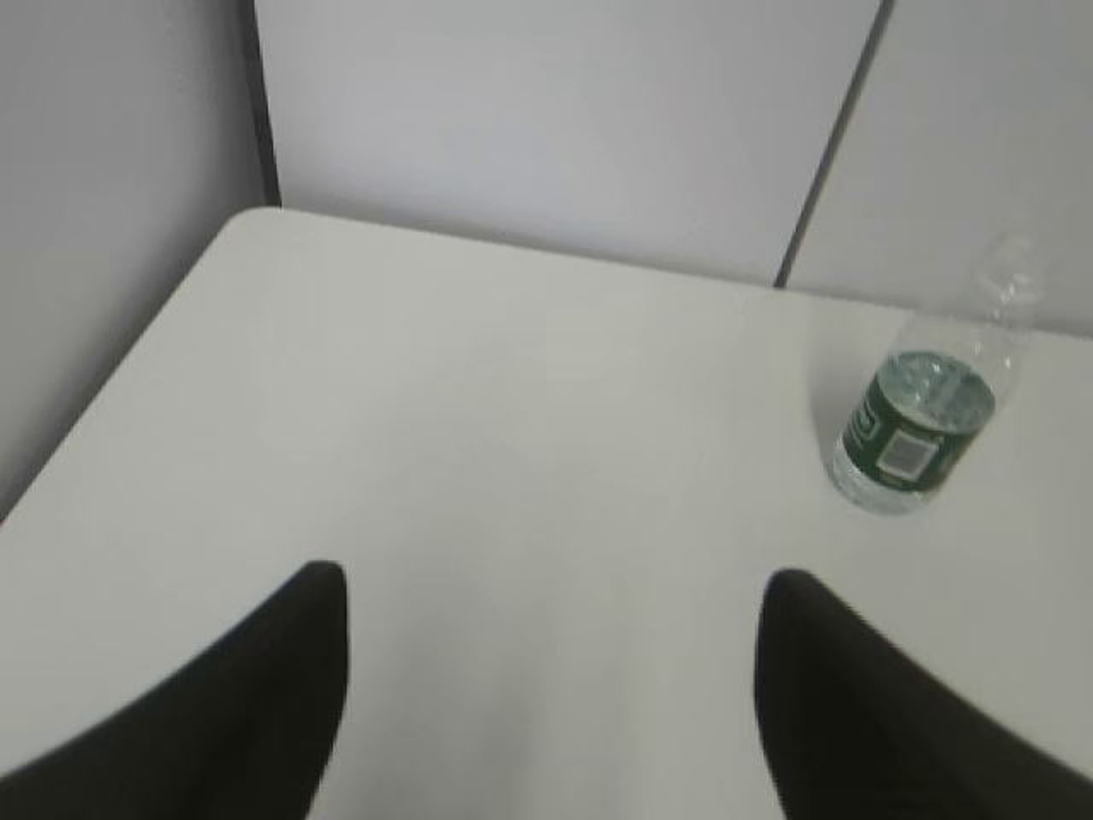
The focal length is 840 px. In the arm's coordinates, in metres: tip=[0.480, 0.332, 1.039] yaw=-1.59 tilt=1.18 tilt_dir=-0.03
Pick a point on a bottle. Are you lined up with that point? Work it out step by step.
Bottle: at (924, 412)
Spot straight below the gripper: below the picture
Error right in the picture ≈ 0.199 m
Error up in the picture ≈ 0.243 m
Picture right, in the arm's axes = (cos(yaw), sin(yaw)) = (cos(-1.59), sin(-1.59)) = (-0.019, -1.000)
Picture up, in the arm's axes = (-sin(yaw), cos(yaw)) = (1.000, -0.019)
Move = error right * picture right + error up * picture up = 0.199 * (-0.019, -1.000) + 0.243 * (1.000, -0.019) = (0.239, -0.204) m
Target = tip + move = (0.480, 0.332) + (0.239, -0.204) = (0.719, 0.128) m
Length of the move = sqrt(0.239^2 + (-0.204)^2) = 0.314 m
Lined up (within 0.02 m)? 0.314 >= 0.02, so no
